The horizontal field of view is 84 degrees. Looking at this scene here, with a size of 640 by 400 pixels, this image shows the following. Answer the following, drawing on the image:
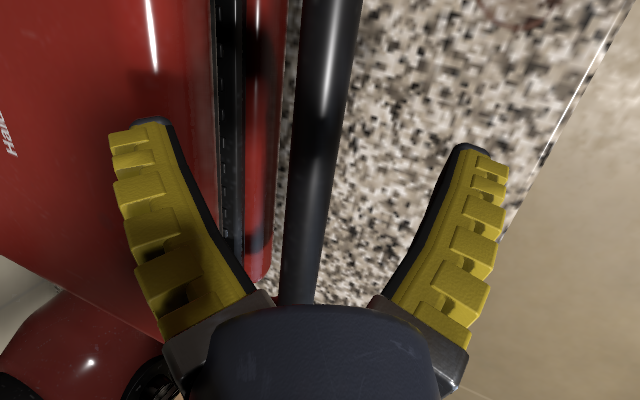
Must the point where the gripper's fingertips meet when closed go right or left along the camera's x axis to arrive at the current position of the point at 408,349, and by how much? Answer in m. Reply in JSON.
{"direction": "right", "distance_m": 0.017}

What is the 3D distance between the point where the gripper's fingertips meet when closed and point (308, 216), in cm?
4.8

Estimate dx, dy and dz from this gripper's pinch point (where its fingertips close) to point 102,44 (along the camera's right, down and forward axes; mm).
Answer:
(-82, -48, 13)

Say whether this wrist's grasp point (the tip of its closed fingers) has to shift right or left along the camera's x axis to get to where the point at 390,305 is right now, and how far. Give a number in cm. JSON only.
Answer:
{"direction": "right", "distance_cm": 1.7}

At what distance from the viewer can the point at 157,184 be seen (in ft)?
0.305

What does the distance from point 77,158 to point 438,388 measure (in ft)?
0.621

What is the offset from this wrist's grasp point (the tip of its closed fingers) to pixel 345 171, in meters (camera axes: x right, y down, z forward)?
(0.020, -0.010, 0.139)

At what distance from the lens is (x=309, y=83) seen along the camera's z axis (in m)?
0.134

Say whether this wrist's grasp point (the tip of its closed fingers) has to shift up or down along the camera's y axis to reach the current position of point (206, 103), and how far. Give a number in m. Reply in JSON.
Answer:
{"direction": "up", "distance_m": 0.033}

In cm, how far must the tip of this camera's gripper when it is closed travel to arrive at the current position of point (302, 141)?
2.9

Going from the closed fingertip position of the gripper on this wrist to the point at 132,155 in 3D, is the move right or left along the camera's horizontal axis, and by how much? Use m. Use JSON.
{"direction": "left", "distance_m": 0.051}

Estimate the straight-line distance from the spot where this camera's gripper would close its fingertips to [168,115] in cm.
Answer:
7.2

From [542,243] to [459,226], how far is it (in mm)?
1253

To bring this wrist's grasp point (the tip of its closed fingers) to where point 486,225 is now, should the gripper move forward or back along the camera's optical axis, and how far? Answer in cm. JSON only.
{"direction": "back", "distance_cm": 2.5}

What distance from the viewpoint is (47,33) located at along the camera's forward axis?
0.144 meters

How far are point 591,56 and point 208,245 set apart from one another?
0.203 metres

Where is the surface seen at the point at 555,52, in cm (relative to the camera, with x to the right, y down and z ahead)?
(12.0, -7.5, 18.0)

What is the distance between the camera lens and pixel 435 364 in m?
0.068

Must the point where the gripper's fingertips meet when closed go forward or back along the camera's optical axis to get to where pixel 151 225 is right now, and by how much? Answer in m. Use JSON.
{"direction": "back", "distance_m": 0.038}

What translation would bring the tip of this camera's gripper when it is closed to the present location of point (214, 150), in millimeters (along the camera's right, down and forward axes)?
(-53, -14, 61)
